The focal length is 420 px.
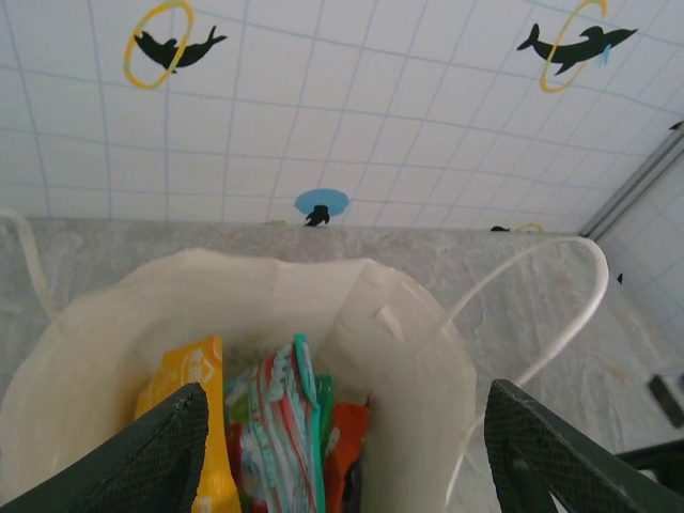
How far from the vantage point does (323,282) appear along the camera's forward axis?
0.280 meters

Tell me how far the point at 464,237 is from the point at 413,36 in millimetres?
375

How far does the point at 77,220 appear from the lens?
1.821 feet

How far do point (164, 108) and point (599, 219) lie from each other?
2.850 feet

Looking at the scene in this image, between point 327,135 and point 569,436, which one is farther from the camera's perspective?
point 327,135

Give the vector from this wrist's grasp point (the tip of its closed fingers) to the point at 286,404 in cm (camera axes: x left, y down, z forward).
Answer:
(3.4, 5.5, 15.7)

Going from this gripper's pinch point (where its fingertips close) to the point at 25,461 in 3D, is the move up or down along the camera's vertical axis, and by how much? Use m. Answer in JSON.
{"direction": "down", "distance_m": 0.053}

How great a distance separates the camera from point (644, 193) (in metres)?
0.827

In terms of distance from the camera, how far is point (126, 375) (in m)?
0.256

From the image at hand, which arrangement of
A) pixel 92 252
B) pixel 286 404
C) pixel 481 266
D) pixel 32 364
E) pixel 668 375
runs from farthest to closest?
pixel 481 266
pixel 92 252
pixel 668 375
pixel 286 404
pixel 32 364

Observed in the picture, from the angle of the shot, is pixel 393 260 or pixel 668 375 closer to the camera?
pixel 668 375

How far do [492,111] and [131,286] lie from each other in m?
0.574

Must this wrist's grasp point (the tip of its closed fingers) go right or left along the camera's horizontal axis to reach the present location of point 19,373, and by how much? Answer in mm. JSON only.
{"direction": "left", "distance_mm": 143}

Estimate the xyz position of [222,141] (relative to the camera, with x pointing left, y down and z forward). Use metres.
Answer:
(0.155, -0.154, 0.551)

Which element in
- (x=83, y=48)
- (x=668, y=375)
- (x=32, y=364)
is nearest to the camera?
(x=32, y=364)

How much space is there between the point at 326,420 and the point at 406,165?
1.573ft

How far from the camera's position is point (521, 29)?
0.538m

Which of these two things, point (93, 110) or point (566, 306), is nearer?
point (93, 110)

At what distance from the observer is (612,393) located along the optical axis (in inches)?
23.94

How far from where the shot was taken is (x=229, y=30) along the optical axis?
0.453 metres

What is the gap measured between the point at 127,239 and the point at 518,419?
1.899 feet

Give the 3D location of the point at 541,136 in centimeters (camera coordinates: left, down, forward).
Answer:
(-33.1, -20.2, 68.7)

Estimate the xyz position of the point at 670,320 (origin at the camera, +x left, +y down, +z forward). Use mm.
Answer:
(-628, 117, 789)

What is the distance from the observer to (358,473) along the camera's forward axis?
296 millimetres

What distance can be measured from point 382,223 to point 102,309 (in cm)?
57.8

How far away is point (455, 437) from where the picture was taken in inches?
8.48

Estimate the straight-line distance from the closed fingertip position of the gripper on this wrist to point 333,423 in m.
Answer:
0.232
